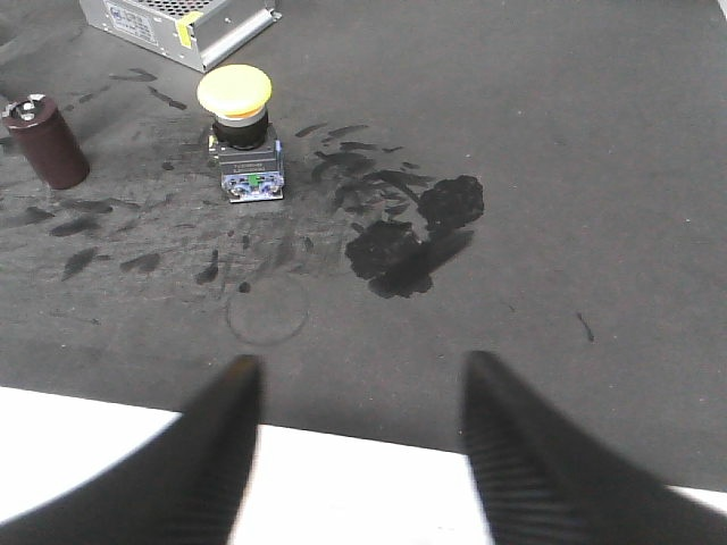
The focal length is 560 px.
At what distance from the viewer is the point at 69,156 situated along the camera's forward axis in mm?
344

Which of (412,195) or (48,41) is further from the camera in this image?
(48,41)

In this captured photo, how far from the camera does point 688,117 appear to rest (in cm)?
39.7

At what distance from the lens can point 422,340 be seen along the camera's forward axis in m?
0.290

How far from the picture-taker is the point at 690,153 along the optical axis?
0.374 meters

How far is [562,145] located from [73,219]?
12.39 inches

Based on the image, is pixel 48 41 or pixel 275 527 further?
pixel 48 41

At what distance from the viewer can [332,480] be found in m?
0.226

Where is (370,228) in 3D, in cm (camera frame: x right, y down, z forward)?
(0.5, -1.5, 33.6)

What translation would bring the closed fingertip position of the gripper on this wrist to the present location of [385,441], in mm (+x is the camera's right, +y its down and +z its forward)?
(10, 56, 139)

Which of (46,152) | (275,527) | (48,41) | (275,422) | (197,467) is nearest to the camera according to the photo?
(197,467)

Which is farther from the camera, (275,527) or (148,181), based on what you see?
(148,181)

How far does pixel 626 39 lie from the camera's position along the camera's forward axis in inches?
18.00

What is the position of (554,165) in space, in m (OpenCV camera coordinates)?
(0.125, -0.058, 0.368)

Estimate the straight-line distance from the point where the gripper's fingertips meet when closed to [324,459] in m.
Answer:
0.125

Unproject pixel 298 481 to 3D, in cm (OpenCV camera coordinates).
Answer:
(-2.6, 9.1, 22.6)

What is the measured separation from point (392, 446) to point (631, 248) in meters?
0.188

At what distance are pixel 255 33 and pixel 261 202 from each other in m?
0.184

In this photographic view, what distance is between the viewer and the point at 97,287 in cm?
31.0

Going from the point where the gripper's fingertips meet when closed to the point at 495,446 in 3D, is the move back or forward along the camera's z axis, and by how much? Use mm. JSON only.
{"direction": "back", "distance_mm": 22}

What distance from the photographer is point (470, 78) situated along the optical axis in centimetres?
42.6

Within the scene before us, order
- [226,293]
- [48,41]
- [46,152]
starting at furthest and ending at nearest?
[48,41], [46,152], [226,293]

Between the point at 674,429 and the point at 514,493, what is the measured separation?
21.3 cm

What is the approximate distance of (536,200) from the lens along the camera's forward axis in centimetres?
34.9

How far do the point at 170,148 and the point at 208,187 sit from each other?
4.8cm

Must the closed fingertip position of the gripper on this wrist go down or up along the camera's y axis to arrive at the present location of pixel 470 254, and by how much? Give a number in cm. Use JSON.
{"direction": "up", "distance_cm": 3.0}

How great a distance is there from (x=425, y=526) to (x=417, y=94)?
11.72 inches
